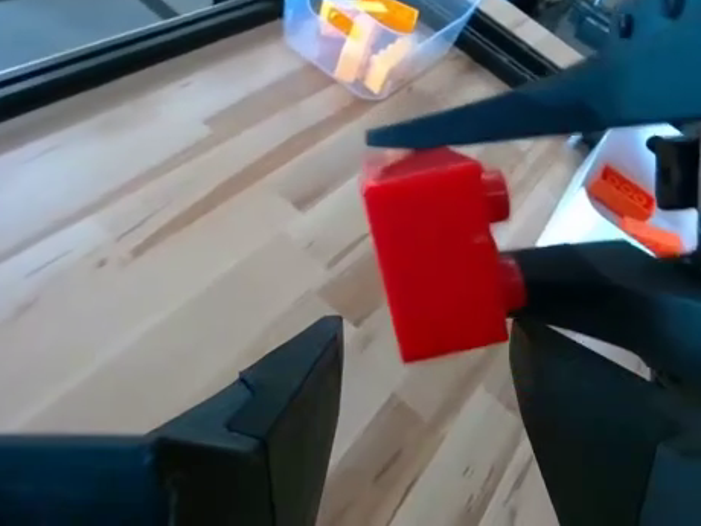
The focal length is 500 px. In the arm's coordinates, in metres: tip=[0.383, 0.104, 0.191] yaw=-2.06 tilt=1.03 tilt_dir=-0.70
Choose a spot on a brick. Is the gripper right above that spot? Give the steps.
Brick: pixel (436, 252)
Spot straight below the gripper: (436, 342)
Offset right in the picture ≈ -0.007 m
Offset up in the picture ≈ 0.011 m
Picture right, in the arm's axes = (cos(yaw), sin(yaw)) = (cos(-2.06), sin(-2.06)) = (-0.470, -0.883)
Picture up, in the arm's axes = (-sin(yaw), cos(yaw)) = (0.883, -0.470)
Move = offset right · picture right + offset up · picture up = -0.007 · (-0.470, -0.883) + 0.011 · (0.883, -0.470) = (0.013, 0.001) m
Target = tip + move = (0.383, 0.104) + (0.013, 0.001) = (0.396, 0.105) m
Distance to move = √(0.013² + 0.001²) = 0.013 m
Lined up (within 0.02 m)? 0.013 < 0.02, so yes
